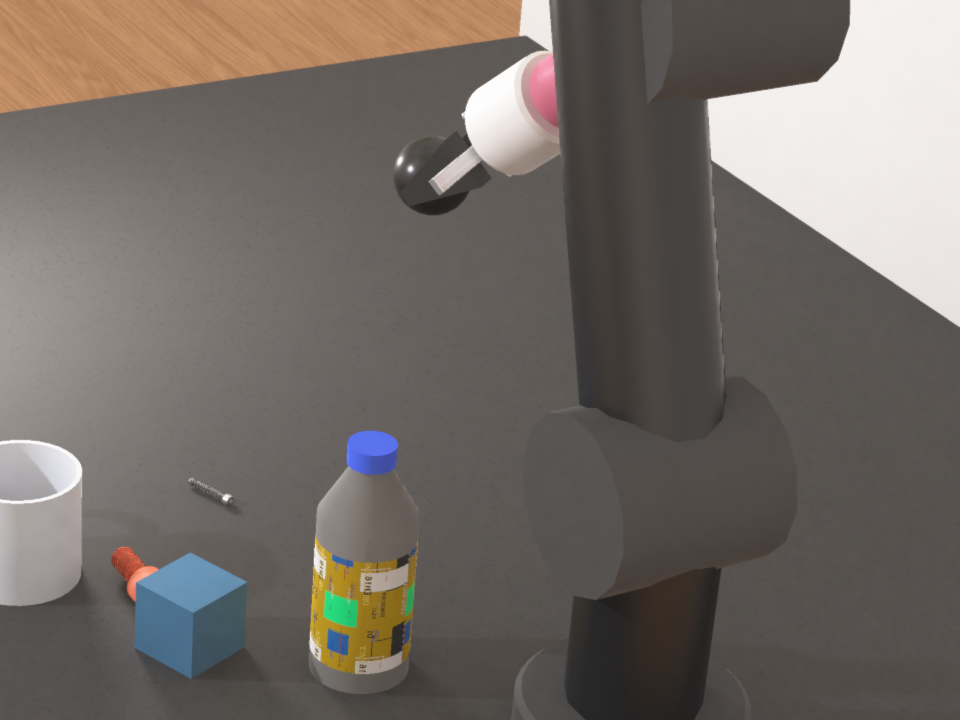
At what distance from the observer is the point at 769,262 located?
7.511 feet

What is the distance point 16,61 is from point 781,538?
2.870m

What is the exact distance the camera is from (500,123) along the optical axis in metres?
1.654

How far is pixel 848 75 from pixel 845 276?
0.166m

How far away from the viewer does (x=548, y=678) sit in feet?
5.471

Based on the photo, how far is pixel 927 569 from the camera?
6.161 feet

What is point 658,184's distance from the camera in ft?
4.959

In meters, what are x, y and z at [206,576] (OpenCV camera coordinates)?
(-0.170, 0.135, 1.714)

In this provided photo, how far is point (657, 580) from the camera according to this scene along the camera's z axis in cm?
156.8

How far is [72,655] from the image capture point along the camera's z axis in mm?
1713

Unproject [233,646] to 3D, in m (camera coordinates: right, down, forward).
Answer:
(-0.154, 0.179, 1.725)

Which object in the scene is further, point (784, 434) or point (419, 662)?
point (419, 662)

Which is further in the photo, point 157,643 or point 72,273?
point 72,273

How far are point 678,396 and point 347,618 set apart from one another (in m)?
0.271

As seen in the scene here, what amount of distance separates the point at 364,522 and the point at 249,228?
67.0 centimetres

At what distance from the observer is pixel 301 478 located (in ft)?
6.310

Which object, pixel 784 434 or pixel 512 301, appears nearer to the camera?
pixel 784 434

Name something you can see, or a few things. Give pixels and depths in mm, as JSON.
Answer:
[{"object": "bottle", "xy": [364, 572], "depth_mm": 1657}]
